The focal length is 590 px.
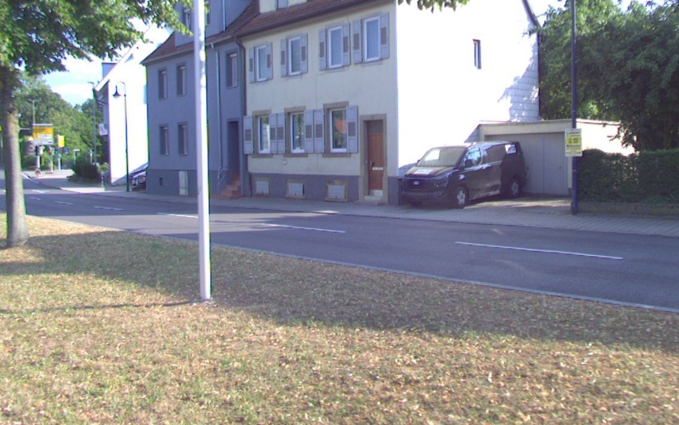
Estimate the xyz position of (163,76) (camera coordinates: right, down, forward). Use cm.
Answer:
(-956, -722, 3269)

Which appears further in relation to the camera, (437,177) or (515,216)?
(437,177)

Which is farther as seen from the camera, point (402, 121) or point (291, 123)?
point (291, 123)

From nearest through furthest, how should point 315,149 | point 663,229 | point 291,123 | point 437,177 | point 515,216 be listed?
1. point 663,229
2. point 515,216
3. point 437,177
4. point 315,149
5. point 291,123

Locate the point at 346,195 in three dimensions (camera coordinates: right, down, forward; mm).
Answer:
(251, -593, 21606)

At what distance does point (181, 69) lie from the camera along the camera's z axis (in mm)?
30832

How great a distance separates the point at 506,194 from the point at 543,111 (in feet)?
31.3

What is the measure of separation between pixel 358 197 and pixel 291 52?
689 cm

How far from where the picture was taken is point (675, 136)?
15.5 m

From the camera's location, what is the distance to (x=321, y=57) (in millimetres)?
22066

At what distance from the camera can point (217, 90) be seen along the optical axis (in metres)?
27.7

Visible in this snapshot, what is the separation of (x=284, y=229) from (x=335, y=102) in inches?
329

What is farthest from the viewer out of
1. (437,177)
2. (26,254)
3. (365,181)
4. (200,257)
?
(365,181)

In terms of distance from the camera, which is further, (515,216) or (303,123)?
(303,123)

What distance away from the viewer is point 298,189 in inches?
934

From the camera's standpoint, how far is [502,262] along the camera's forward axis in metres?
8.62

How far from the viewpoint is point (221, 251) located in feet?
31.0

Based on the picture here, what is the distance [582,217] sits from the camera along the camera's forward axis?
1451cm

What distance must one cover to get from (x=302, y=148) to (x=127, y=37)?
1530cm

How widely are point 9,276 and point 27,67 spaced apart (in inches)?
170

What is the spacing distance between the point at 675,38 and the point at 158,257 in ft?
43.3

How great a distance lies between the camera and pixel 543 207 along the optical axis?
57.5 ft

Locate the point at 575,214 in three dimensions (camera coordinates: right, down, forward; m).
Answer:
(6.06, 0.05, 14.92)
